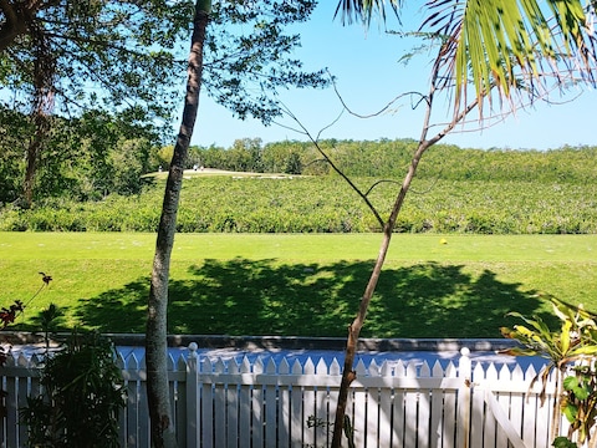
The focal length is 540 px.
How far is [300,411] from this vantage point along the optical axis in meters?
3.44

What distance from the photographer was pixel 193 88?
3426 mm

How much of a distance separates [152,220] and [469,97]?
14764 millimetres

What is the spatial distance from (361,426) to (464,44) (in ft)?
8.32

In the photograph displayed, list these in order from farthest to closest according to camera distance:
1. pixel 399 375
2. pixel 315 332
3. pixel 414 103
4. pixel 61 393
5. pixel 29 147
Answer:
1. pixel 315 332
2. pixel 29 147
3. pixel 399 375
4. pixel 61 393
5. pixel 414 103

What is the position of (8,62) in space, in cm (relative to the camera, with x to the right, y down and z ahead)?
(-316, -175, 587)

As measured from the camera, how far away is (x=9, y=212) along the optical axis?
15801mm

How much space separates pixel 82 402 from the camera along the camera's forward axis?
287cm

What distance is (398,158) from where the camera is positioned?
2219 cm

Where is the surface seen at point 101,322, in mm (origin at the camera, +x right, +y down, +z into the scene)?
(-3102, 1556, 8496)

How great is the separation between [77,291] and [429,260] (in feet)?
22.6

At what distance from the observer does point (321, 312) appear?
891 cm

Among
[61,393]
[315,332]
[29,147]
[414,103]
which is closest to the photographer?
[414,103]

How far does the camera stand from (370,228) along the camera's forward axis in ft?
53.7

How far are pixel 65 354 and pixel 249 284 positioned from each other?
7.16 meters

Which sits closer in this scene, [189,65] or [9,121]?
[189,65]

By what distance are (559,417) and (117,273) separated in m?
9.18

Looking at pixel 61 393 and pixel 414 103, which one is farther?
pixel 61 393

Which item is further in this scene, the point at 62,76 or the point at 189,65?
the point at 62,76

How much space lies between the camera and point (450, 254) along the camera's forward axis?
12.1 metres

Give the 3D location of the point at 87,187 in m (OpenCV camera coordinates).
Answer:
(-6.51, -1.13, 16.66)

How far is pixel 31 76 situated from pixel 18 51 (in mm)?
359

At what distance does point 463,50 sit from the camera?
1763mm
